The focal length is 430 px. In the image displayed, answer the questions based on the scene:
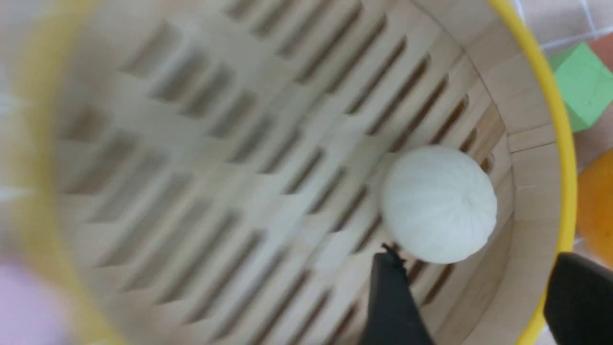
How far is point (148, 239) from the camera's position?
186 mm

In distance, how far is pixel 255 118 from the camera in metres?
0.197

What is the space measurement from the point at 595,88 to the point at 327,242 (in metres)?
0.164

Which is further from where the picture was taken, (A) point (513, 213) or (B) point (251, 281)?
(A) point (513, 213)

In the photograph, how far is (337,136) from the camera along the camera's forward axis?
20.5 cm

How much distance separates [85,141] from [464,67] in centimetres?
17.9

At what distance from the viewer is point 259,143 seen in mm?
197

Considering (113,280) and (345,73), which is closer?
(113,280)

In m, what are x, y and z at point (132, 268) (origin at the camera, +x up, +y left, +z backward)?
(-0.038, 0.074, -0.183)

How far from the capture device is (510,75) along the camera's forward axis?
0.211 meters

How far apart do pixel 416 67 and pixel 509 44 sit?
0.142 ft

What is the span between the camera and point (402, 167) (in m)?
0.195

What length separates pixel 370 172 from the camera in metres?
0.208

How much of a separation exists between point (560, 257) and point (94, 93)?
6.86 inches

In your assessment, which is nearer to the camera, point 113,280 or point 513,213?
point 113,280

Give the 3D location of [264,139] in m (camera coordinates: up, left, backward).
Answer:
(0.018, 0.020, -0.198)

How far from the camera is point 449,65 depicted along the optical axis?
0.218m

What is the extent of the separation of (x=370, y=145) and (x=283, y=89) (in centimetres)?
5.0

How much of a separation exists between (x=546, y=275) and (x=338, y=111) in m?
0.115

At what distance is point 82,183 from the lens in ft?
0.583

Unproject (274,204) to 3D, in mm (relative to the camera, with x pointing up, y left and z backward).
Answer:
(-12, 16, -198)
